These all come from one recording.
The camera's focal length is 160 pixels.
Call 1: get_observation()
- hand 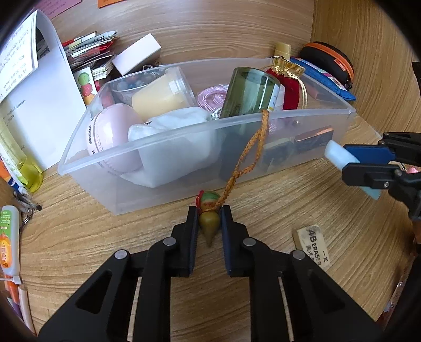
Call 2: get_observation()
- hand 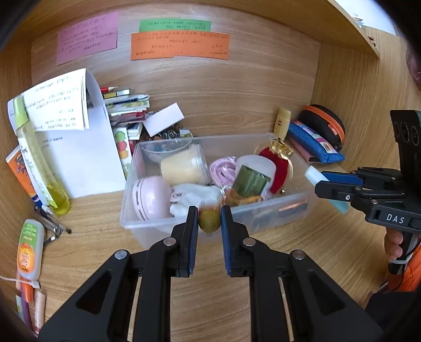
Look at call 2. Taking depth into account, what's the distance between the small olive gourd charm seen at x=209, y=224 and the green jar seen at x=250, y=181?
about 8.5cm
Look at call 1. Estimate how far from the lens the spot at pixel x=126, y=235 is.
about 11.7cm
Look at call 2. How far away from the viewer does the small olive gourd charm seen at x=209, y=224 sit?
about 11.4cm
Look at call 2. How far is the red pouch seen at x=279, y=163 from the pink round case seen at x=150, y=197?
about 20.3cm
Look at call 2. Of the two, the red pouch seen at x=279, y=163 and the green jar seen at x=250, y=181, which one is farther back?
the red pouch
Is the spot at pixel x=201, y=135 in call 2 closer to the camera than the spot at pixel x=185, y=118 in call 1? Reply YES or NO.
NO
